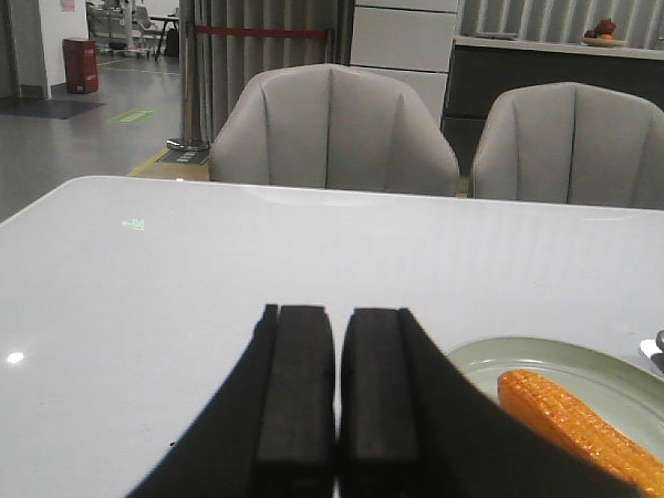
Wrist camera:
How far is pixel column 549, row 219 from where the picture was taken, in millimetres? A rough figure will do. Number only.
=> 812
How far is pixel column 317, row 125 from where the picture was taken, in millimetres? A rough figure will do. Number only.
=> 1124
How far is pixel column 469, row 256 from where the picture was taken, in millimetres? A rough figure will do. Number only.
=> 667
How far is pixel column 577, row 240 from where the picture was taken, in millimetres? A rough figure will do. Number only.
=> 737
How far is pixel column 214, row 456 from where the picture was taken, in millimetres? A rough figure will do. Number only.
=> 70
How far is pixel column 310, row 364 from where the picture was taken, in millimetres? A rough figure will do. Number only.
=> 93
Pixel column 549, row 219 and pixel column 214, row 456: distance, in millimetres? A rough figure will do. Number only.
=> 820
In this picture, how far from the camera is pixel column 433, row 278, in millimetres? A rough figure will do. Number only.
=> 603
